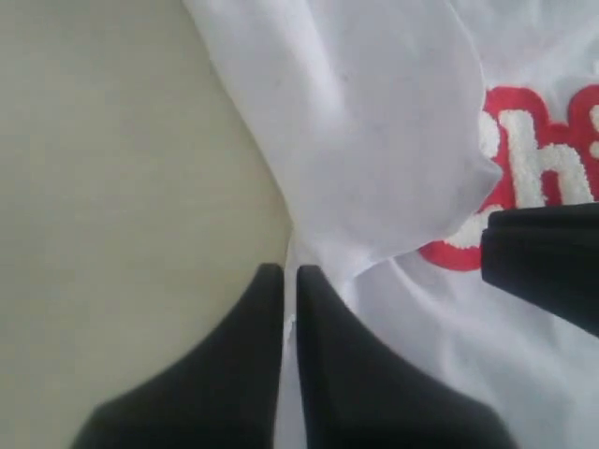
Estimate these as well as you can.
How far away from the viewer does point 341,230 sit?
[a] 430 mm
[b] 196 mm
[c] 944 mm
[b] 196 mm
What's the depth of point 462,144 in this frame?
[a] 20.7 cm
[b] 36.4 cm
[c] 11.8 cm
[a] 20.7 cm
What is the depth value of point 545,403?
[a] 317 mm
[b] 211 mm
[b] 211 mm
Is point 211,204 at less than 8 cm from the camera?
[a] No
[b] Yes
[a] No
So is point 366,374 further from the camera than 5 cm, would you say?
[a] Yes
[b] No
[a] Yes
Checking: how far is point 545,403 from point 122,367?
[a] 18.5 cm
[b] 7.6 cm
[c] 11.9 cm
[a] 18.5 cm
